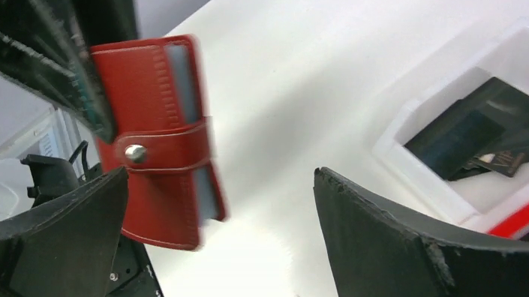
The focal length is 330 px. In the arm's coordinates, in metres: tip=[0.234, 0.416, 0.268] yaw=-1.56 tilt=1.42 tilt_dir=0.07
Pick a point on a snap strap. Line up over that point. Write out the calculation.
Snap strap: pixel (165, 152)
Spot straight below the gripper: (307, 258)
Offset right in the picture ≈ -0.021 m
Offset up in the picture ≈ 0.007 m
Picture right, in the arm's axes = (cos(yaw), sin(yaw)) = (cos(-1.56), sin(-1.56)) = (0.011, -1.000)
Picture up, in the arm's axes = (-sin(yaw), cos(yaw)) = (1.000, 0.011)
Move = offset right × picture right + offset up × picture up = -0.021 × (0.011, -1.000) + 0.007 × (1.000, 0.011) = (0.007, 0.021) m
Target = tip + move = (0.234, 0.416) + (0.007, 0.021) = (0.241, 0.437) m
Length of the move = √(0.007² + 0.021²) = 0.022 m
Lined up before the move (within 0.02 m)? 0.022 ≥ 0.02, so no
